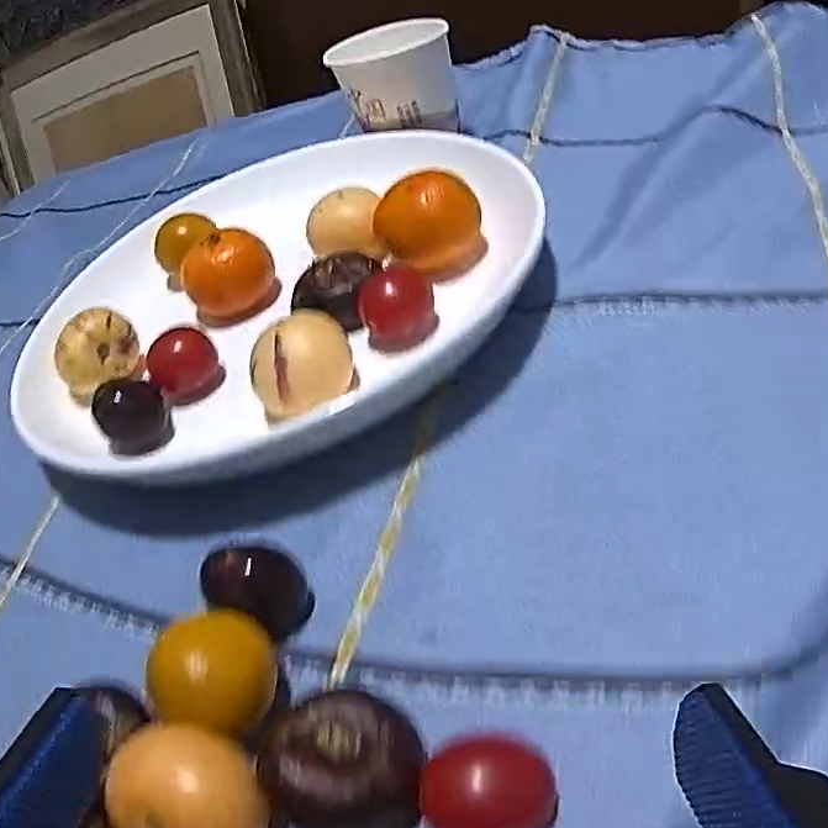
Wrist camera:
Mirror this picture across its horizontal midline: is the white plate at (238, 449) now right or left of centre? Left.
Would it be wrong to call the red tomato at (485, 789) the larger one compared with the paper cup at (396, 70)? Yes.
